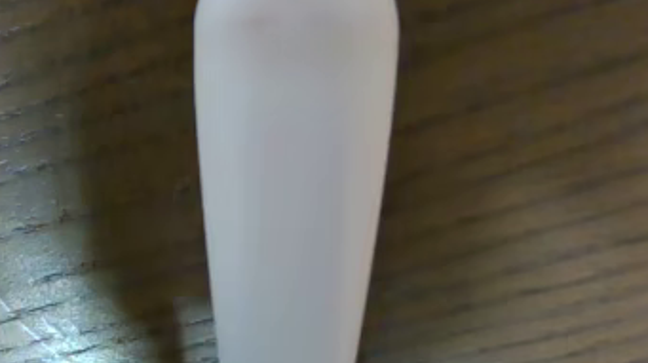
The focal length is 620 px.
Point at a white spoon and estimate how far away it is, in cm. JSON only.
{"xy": [295, 8], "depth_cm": 6.7}
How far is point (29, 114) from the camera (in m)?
0.075
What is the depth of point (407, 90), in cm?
7.3
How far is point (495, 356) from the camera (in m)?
0.088
